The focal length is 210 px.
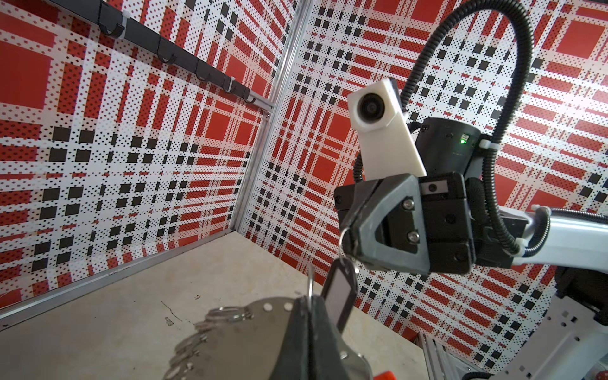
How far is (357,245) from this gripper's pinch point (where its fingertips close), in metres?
0.037

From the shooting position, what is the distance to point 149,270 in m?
0.508

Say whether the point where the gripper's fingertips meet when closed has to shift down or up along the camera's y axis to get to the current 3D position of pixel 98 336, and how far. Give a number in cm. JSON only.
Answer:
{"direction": "down", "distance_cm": 17.8}

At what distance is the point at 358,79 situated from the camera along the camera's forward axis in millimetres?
684

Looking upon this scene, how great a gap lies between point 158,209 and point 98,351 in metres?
0.296

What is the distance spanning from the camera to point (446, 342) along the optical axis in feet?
2.187

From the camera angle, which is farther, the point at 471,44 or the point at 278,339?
the point at 471,44

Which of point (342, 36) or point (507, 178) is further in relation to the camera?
point (342, 36)

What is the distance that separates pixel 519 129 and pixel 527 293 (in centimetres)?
42.1

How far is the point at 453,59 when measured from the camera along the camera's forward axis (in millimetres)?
599

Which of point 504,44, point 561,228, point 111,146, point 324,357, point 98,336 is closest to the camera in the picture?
point 324,357

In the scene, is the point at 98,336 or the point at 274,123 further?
the point at 274,123

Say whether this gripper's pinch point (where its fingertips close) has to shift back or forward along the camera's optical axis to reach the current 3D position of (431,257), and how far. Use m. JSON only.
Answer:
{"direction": "forward", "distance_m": 0.061}

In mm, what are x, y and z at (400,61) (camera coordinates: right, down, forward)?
(275, -354, 643)

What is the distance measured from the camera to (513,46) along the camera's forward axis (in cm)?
55.6

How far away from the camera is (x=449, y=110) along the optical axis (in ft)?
2.012

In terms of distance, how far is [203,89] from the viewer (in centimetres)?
51.6

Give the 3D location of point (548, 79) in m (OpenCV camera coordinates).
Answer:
(0.608, -0.257, 0.540)

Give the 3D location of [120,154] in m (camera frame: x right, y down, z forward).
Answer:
(-0.374, -0.062, 0.423)

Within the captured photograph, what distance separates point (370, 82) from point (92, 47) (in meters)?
0.639

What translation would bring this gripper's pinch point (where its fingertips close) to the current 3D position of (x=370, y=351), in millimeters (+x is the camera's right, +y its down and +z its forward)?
(159, 338, 448)

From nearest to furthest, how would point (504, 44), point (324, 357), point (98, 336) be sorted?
point (324, 357)
point (98, 336)
point (504, 44)

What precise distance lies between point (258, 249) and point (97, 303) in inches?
16.73

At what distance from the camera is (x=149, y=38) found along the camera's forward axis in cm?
34.3

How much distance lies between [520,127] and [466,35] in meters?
0.274

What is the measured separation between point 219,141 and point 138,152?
0.218m

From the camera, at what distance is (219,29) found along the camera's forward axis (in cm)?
48.5
